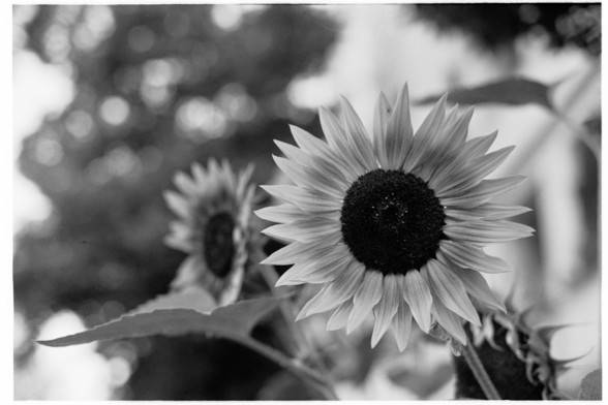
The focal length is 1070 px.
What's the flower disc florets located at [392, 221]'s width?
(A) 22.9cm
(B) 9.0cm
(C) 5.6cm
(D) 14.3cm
(C) 5.6cm
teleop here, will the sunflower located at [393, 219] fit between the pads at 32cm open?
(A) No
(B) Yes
(B) Yes
